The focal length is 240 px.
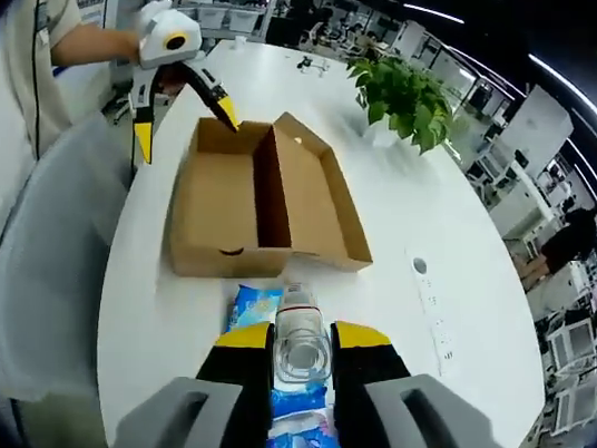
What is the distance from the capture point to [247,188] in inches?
17.64

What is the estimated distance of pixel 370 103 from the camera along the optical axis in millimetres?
606

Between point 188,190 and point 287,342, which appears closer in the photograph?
point 287,342

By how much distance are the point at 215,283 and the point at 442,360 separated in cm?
44.2

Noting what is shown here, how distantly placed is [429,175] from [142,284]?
870mm

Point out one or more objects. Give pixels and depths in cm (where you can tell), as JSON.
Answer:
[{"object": "open cardboard shoe box", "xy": [213, 208], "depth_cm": 39.6}, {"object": "blue wipes pack", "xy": [277, 403], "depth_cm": 22.0}, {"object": "potted plant", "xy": [408, 91], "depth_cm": 51.7}, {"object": "grey mesh chair", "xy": [40, 270]}, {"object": "small socket plate", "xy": [436, 314], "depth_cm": 39.7}, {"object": "clear plastic bottle", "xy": [302, 350]}]

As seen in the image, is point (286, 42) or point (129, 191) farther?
point (286, 42)

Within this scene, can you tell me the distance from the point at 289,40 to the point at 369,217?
2.977m

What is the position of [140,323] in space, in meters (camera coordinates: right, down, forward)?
(-0.220, 0.140, 0.252)

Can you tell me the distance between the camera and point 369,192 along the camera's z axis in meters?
0.556

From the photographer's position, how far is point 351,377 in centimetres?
6.3

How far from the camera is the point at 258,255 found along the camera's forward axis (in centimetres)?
28.9

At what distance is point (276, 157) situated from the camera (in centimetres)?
39.7

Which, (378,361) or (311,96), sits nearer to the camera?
(378,361)

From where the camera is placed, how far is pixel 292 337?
4.12 inches

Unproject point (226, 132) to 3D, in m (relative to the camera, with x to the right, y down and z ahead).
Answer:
(-0.148, -0.189, 0.441)

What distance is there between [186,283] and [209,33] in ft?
7.799

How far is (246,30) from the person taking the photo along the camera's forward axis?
65.40 inches
